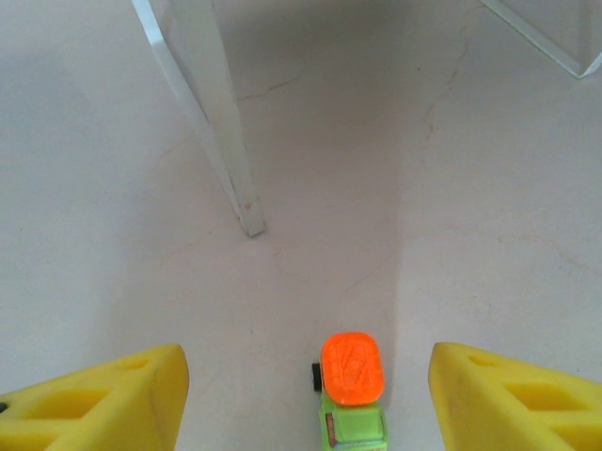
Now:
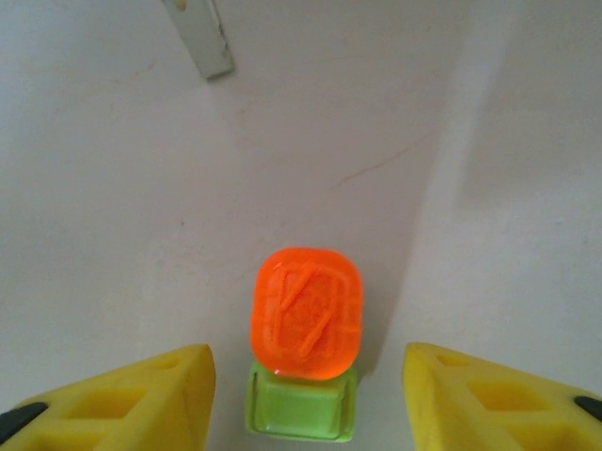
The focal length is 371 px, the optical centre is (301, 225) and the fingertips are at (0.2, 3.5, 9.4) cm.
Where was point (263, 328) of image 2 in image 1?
[333, 380]
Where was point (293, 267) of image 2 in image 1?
[342, 343]
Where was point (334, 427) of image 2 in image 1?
[380, 430]
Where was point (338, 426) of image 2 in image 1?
[381, 429]
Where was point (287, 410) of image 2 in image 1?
[353, 424]
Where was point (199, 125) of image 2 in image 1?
[250, 266]
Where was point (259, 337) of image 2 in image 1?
[331, 386]
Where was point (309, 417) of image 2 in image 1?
[366, 426]
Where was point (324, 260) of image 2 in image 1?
[356, 337]
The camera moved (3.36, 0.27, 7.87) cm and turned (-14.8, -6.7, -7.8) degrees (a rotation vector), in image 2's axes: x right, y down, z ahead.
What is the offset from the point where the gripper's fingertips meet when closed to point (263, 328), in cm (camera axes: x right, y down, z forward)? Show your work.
Same point in image 1: (333, 380)
Lens distortion: small
Without the rotation = (333, 380) rotated by (14.8, 6.7, 7.8) degrees = (360, 283)
Disparity in x = 360 - 263 = 97 px
Pixels from centre = 360 - 301 = 59 px
Depth = (focal length * move right - pixels from centre * move ahead) / disparity = (371 * 3.36 - 59 * 7.87) / 97 = (1246.56 - 464.33) / 97 = 782.23 / 97 = 8.1 cm
Right of the camera = (x - centre x) * depth / focal length = (263 - 301) * 8.1 / 371 = -0.8 cm
Down from the camera = (y - centre y) * depth / focal length = (328 - 225) * 8.1 / 371 = 2.2 cm
Offset = (right, down, depth) - fingertips = (-0.8, 2.2, 8.1) - (0.2, 3.5, 9.4) = (-1.0, -1.3, -1.3) cm
Would closing now pinch that exact spot? maybe
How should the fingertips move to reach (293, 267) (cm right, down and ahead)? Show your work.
Same point in image 1: (342, 343)
Lens distortion: small
Without the rotation = (342, 343) rotated by (14.8, 6.7, 7.8) degrees = (374, 252)
Disparity in x = 374 - 293 = 81 px
Pixels from centre = 374 - 301 = 73 px
Depth = (focal length * move right - pixels from centre * move ahead) / disparity = (371 * 3.36 - 73 * 7.87) / 81 = (1246.56 - 574.51) / 81 = 672.05 / 81 = 8.3 cm
Right of the camera = (x - centre x) * depth / focal length = (293 - 301) * 8.3 / 371 = -0.2 cm
Down from the camera = (y - centre y) * depth / focal length = (267 - 225) * 8.3 / 371 = 0.9 cm
Offset = (right, down, depth) - fingertips = (-0.2, 0.9, 8.3) - (0.2, 3.5, 9.4) = (-0.4, -2.6, -1.1) cm
Would closing now pinch that exact spot? no
